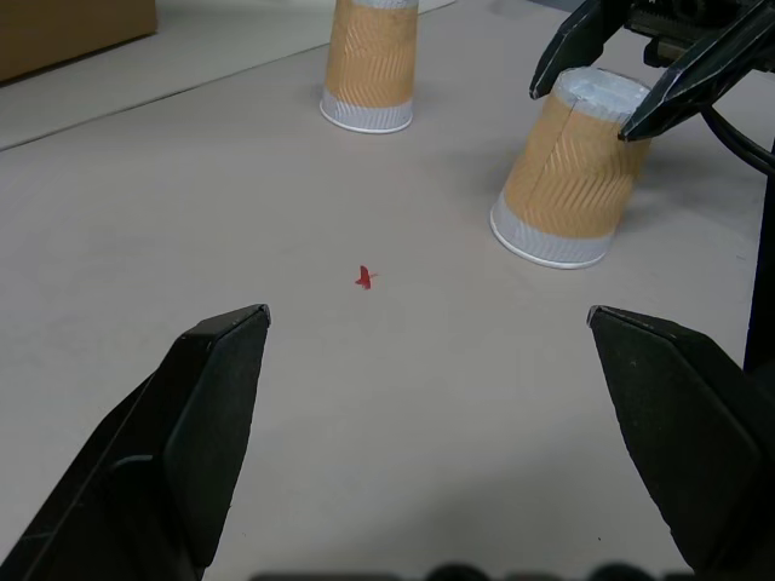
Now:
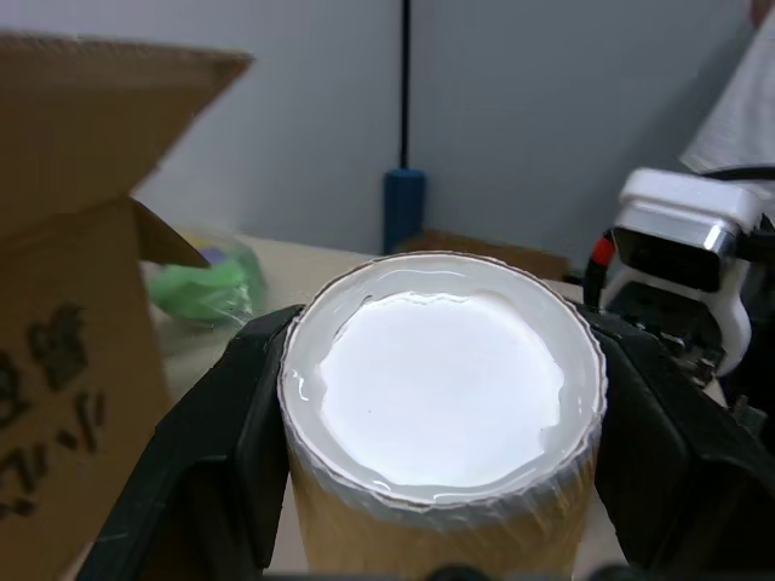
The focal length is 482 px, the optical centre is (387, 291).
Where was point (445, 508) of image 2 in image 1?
moved
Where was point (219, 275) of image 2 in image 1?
out of view
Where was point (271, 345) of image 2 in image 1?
on the gripper
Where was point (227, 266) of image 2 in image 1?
out of view
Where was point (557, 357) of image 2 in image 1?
moved
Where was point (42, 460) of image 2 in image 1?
out of view
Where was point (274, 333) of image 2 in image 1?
on the gripper
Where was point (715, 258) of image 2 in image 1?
out of view
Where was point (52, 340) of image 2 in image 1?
out of view
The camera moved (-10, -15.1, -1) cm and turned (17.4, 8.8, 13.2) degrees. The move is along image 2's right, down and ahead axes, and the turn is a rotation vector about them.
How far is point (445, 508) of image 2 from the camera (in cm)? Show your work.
In image 1: it moved, so can't triangulate
Estimated depth ~ 5.7 cm
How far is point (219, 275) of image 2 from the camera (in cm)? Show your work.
In image 1: out of view, so can't triangulate
Estimated depth ~ 51.2 cm
